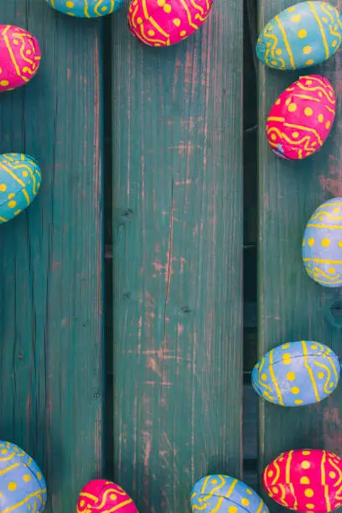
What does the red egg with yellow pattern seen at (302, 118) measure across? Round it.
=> 0.03 m
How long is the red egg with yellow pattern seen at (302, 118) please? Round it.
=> 0.05 m
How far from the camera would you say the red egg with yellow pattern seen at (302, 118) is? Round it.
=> 0.41 m
